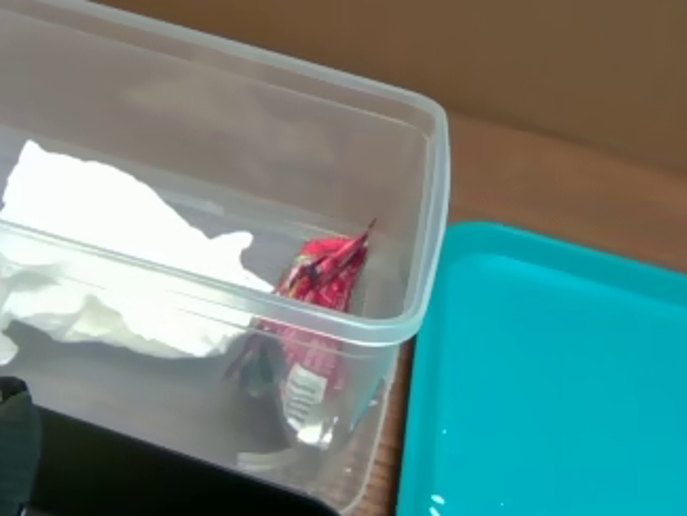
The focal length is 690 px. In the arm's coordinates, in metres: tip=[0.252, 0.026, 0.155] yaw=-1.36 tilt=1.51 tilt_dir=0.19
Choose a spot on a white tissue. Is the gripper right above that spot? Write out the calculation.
White tissue: pixel (68, 210)
Spot straight below the gripper: below the image
Error right in the image ≈ -0.109 m
Error up in the image ≈ 0.196 m
Image right, in the arm's axes = (cos(yaw), sin(yaw)) = (cos(-1.36), sin(-1.36)) = (0.209, -0.978)
Image up, in the arm's axes = (-sin(yaw), cos(yaw)) = (0.978, 0.209)
Move = error right · image right + error up · image up = -0.109 · (0.209, -0.978) + 0.196 · (0.978, 0.209) = (0.169, 0.148) m
Target = tip + move = (0.252, 0.026) + (0.169, 0.148) = (0.421, 0.174) m
Distance to move = √(0.169² + 0.148²) = 0.225 m
Lined up (within 0.02 m)? 0.225 ≥ 0.02, so no
